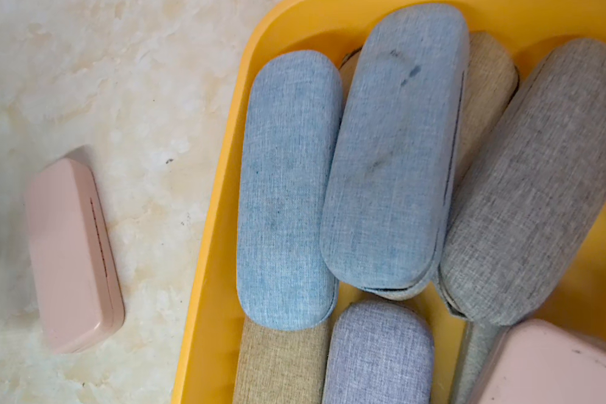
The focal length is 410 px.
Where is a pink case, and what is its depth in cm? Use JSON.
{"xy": [77, 285], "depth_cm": 36.2}
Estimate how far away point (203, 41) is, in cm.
39.8
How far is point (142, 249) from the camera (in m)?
0.380
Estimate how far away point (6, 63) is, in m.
0.522
